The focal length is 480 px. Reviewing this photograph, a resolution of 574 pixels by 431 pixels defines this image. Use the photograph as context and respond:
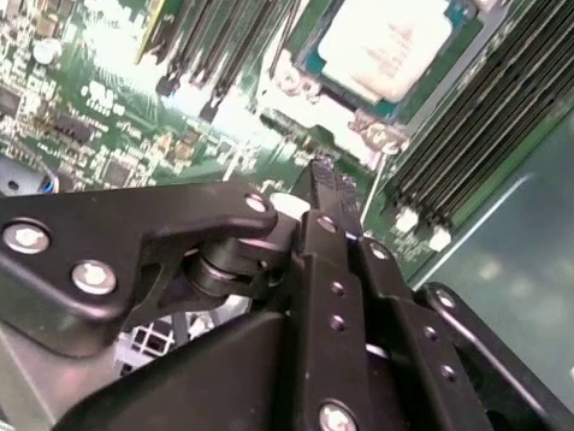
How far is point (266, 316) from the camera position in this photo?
0.287 ft

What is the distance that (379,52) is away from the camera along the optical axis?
0.20 m

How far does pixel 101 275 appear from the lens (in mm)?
71

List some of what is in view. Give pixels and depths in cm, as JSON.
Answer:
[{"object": "board", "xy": [106, 88], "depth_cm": 21.7}, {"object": "socket", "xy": [372, 124], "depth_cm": 21.6}, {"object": "cpu", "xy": [391, 24], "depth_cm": 19.1}]

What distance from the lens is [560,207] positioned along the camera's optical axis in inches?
7.71

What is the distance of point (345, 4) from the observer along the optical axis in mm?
187

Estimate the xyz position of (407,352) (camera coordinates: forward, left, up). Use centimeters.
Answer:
(8.8, -2.2, -2.5)

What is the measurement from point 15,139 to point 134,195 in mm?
174

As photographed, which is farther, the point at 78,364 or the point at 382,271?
the point at 382,271

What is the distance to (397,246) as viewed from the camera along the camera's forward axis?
25.4 cm

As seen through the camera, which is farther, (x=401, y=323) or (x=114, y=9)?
(x=114, y=9)

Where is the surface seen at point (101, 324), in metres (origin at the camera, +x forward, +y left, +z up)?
(0.066, 0.026, -0.015)

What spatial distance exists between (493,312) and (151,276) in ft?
0.52

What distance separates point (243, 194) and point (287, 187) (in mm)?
123

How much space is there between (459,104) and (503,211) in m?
0.06

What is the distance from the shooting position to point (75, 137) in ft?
0.75

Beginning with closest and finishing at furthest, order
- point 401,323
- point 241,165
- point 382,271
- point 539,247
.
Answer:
point 401,323 < point 382,271 < point 539,247 < point 241,165

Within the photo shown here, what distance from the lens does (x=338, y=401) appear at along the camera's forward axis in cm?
6.5
